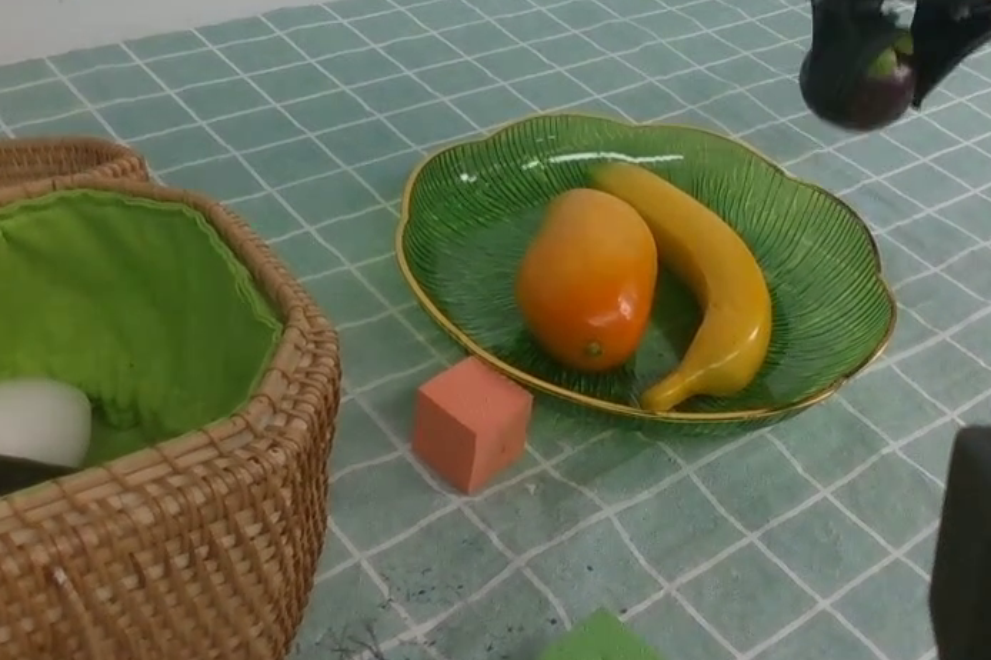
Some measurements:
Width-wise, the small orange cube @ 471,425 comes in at 5 centimetres.
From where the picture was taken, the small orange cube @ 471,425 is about 54 centimetres away.
